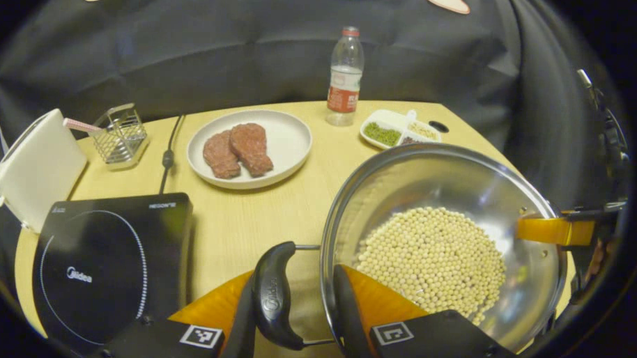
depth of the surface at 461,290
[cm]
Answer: Approximately 16.6 cm
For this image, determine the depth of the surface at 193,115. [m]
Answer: Approximately 0.453 m
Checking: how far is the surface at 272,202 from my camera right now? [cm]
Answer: Approximately 29.4 cm
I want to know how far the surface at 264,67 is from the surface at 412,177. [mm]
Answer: Approximately 401 mm
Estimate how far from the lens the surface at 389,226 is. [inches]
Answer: Approximately 8.9 in
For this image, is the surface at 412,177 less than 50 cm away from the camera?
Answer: Yes
